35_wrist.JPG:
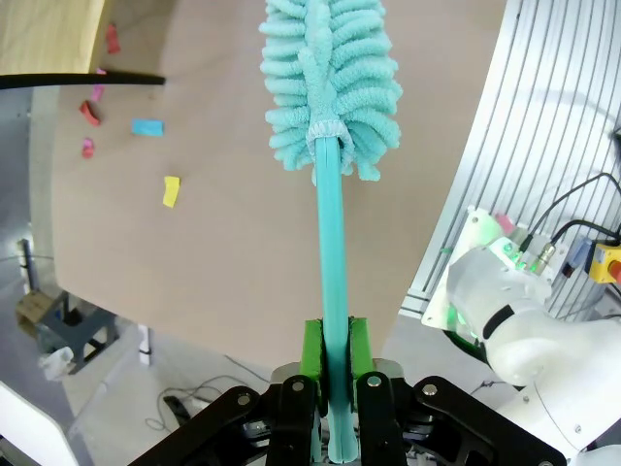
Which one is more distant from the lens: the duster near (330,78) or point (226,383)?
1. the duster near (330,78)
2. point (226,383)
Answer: 2
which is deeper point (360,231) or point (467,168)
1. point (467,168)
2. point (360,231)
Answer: 1
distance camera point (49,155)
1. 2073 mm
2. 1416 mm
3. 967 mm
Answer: 2
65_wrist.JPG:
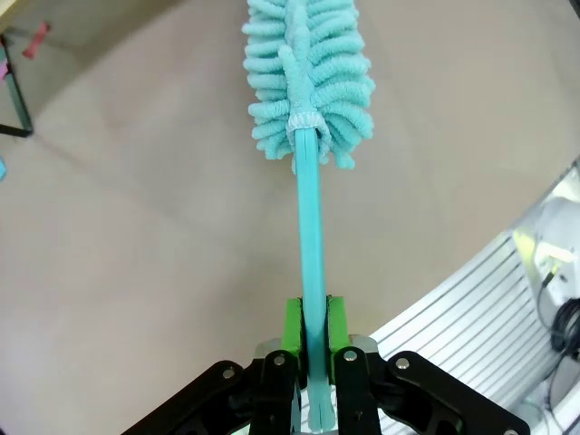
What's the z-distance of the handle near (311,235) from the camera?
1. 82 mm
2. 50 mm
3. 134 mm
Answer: 3
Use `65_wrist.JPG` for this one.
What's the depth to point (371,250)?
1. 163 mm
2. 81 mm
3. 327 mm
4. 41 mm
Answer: 3
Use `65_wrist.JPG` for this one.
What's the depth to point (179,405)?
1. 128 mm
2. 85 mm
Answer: 2
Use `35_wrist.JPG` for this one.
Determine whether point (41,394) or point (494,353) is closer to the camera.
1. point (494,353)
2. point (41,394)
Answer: 1
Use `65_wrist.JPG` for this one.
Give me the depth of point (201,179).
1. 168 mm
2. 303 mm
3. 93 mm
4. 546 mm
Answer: 2
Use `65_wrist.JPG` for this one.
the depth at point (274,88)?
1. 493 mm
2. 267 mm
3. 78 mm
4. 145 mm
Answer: 4
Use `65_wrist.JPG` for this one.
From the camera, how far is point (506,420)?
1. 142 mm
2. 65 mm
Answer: 2
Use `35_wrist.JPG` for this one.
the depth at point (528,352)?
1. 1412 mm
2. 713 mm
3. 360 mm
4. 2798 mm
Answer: 3
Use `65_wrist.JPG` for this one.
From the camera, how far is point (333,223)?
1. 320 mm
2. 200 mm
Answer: 1
